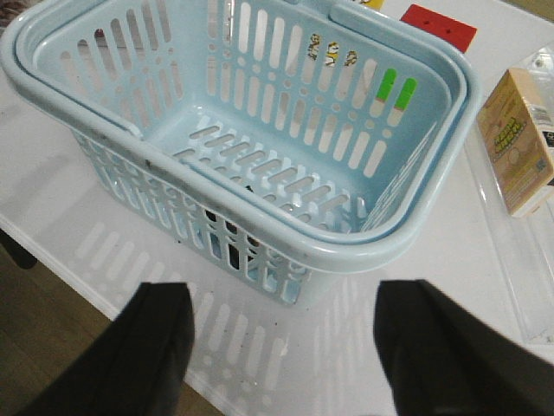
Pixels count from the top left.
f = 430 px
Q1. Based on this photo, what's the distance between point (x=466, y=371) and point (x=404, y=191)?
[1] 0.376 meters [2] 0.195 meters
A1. [2] 0.195 meters

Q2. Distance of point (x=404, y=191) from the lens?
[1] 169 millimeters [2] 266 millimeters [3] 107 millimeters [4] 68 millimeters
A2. [2] 266 millimeters

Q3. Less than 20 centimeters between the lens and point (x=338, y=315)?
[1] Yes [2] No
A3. [2] No

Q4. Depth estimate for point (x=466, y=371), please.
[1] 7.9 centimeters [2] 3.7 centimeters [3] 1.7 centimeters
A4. [1] 7.9 centimeters

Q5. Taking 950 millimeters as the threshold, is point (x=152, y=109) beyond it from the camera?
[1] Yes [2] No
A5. [2] No

